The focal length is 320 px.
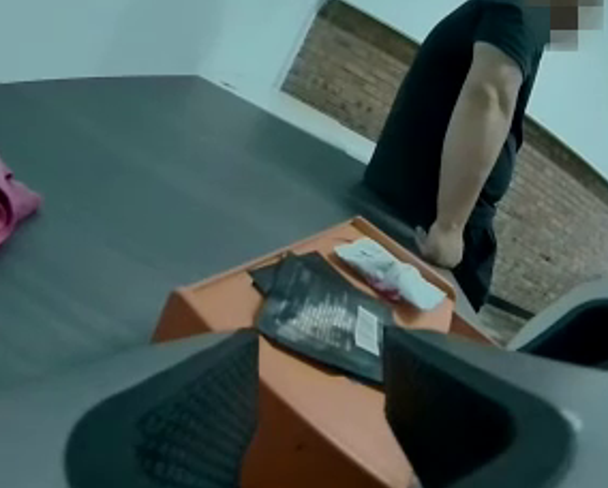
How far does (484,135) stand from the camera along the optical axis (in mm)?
472

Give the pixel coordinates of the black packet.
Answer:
(322, 313)

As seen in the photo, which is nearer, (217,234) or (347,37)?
(217,234)

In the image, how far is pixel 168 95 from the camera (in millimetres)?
642

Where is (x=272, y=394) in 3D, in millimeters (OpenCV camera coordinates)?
(-12, 61, 129)

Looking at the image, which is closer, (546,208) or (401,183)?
(401,183)

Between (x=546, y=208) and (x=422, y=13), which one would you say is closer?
(x=422, y=13)

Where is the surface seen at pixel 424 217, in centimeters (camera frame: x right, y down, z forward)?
(28.5, -5.7, 73.4)

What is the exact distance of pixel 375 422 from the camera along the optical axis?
15.1 centimetres

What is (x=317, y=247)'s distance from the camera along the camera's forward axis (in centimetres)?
26.5

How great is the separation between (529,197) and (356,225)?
2.28 meters

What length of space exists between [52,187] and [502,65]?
65.3cm

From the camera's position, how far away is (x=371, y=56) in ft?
5.44

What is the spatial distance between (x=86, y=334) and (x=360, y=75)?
1918 mm

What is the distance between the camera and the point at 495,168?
63.6 cm

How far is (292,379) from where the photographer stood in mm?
150

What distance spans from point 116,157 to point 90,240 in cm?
15.9

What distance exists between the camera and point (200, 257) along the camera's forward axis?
0.976ft
